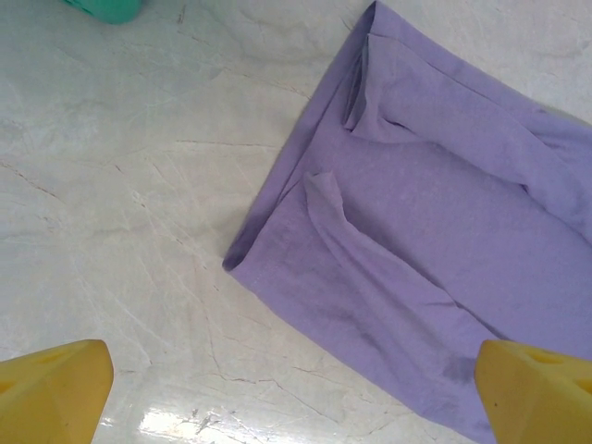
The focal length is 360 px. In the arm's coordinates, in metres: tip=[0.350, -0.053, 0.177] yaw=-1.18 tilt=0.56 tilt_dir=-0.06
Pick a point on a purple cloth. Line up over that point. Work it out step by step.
Purple cloth: at (416, 230)
Spot straight below the gripper: (230, 286)
Gap right in the image ≈ 0.139 m
Gap up in the image ≈ 0.037 m
Image right, in the arm's axes = (cos(yaw), sin(yaw)) = (cos(-1.18), sin(-1.18)) = (0.381, -0.925)
Image up, in the arm's axes = (-sin(yaw), cos(yaw)) = (0.925, 0.381)
Move = gap right × image right + gap up × image up = 0.139 × (0.381, -0.925) + 0.037 × (0.925, 0.381) = (0.087, -0.114) m
New position = tip + move = (0.350, -0.053) + (0.087, -0.114) = (0.437, -0.167) m
Length of the move = √(0.087² + (-0.114)²) = 0.143 m
Lined up before the move (within 0.02 m)? 0.143 ≥ 0.02, so no
